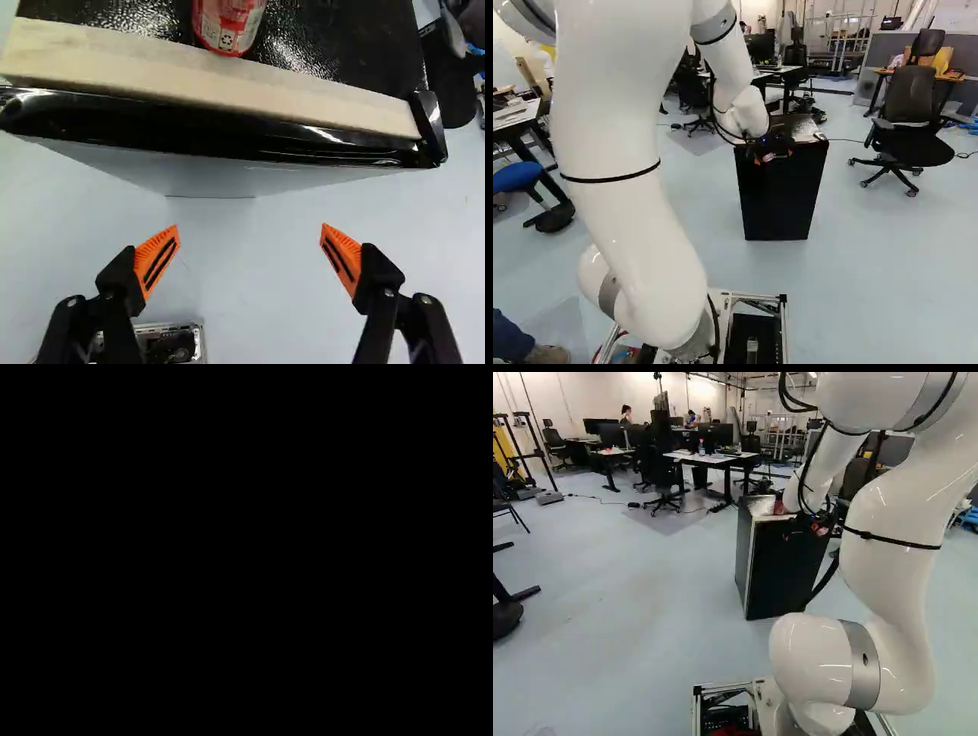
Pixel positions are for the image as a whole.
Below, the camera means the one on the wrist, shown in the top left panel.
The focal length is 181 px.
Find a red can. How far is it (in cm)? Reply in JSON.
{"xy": [228, 22], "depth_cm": 13.3}
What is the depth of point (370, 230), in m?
1.220
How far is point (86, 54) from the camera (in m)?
0.131
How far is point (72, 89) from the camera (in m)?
0.130
